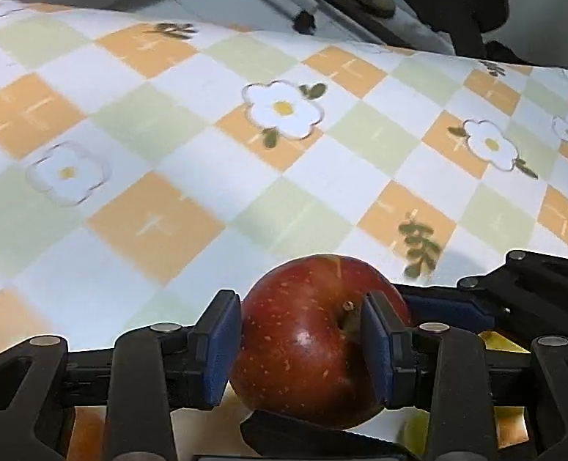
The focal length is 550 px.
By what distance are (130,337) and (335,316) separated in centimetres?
6.8

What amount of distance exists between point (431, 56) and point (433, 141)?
0.440 ft

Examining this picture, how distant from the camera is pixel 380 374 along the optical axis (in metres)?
0.118

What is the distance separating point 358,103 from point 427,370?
1.047ft

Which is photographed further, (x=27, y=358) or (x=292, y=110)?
(x=292, y=110)

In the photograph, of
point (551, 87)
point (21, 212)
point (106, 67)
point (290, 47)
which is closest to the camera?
point (21, 212)

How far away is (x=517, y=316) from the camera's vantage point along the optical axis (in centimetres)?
18.2

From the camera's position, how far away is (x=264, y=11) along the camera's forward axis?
125.9cm

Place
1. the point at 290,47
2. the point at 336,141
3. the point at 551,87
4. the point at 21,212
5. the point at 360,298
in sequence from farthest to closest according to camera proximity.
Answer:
the point at 551,87, the point at 290,47, the point at 336,141, the point at 21,212, the point at 360,298

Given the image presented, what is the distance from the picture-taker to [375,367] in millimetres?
124

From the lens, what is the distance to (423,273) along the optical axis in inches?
12.89

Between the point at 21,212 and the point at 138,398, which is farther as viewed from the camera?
the point at 21,212

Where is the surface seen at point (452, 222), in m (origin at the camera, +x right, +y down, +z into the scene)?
(0.114, -0.004, 0.359)

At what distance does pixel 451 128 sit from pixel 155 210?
0.824 feet

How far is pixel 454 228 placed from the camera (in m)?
0.358

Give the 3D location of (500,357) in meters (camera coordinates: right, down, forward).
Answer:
(0.044, 0.027, 0.103)

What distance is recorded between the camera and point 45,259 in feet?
0.837

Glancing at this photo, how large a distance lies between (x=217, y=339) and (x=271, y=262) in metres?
0.178

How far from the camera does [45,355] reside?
95mm

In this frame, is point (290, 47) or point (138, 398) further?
point (290, 47)

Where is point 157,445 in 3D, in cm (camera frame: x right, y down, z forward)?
(-1.7, 2.9, 6.7)

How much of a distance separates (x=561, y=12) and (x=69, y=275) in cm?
140.2

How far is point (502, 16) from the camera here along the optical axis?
111.8cm
